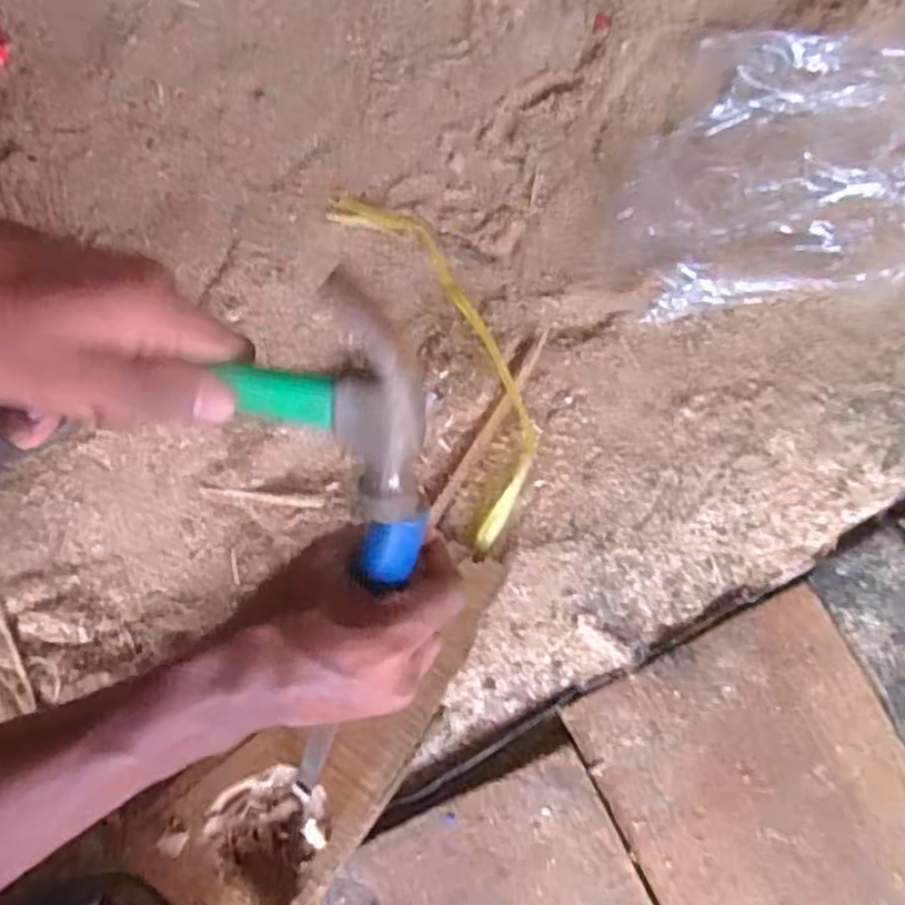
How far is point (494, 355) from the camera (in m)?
0.524
